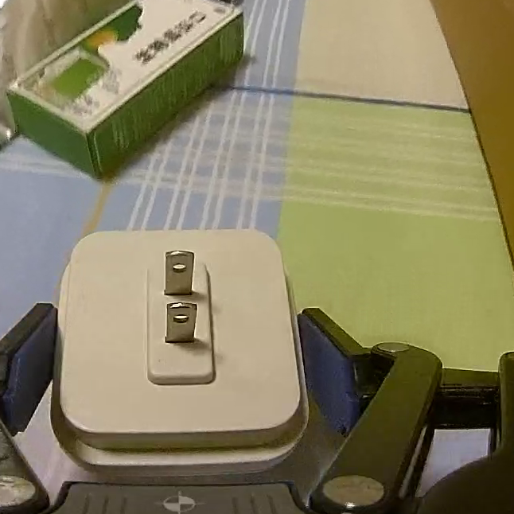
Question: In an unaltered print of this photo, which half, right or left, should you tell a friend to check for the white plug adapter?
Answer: left

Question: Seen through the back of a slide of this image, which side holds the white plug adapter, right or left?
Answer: right

